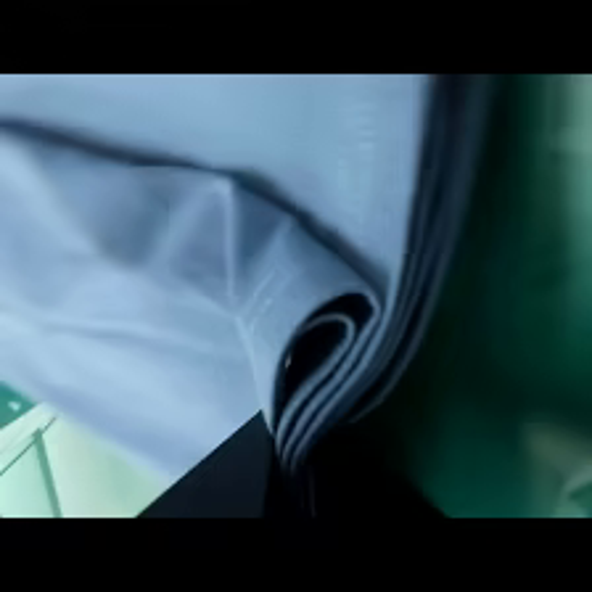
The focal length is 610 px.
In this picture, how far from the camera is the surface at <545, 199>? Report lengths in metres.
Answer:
The camera's distance to the surface at <545, 199> comes out to 0.153 m.
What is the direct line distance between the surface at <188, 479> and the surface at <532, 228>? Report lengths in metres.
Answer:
A string stretched from the surface at <188, 479> to the surface at <532, 228> would measure 0.109 m.
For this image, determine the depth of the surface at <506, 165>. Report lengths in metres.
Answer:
The distance between the lens and the surface at <506, 165> is 0.158 m.
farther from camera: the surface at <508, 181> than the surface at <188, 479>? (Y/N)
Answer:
Y.
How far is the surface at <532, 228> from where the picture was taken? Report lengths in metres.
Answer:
From the lens, the surface at <532, 228> is about 0.158 m away.
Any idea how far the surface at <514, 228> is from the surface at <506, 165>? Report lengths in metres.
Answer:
The direct distance between the surface at <514, 228> and the surface at <506, 165> works out to 0.017 m.
